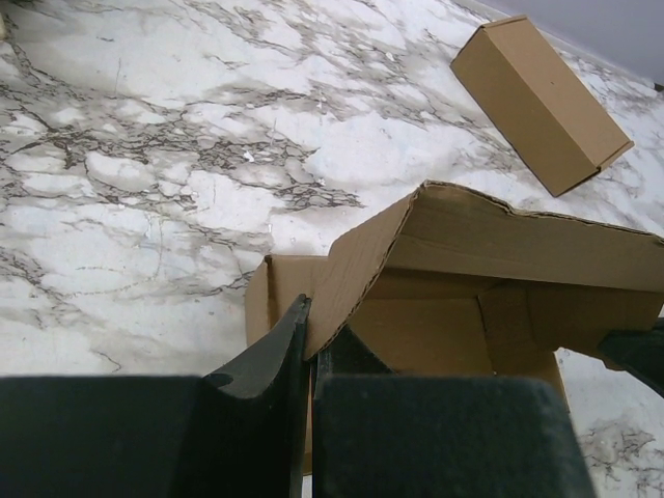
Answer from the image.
Depth check: is the surface at (448, 175) in front of the surface at (19, 413) from the camera's point of view?
Answer: no
Which is closer: the surface at (636, 97), the surface at (507, 186)?
Answer: the surface at (507, 186)
If you measured from the camera, would the surface at (374, 151) or the surface at (591, 184) be closer?
Answer: the surface at (374, 151)
What's the distance between the surface at (591, 184) and the surface at (636, 97)?
Answer: 26.9 centimetres
Find the distance between the surface at (365, 85) and the camera.
Answer: 36.8 centimetres
Say how far the surface at (374, 151) is from the surface at (365, 85).
Answer: 7.4 centimetres
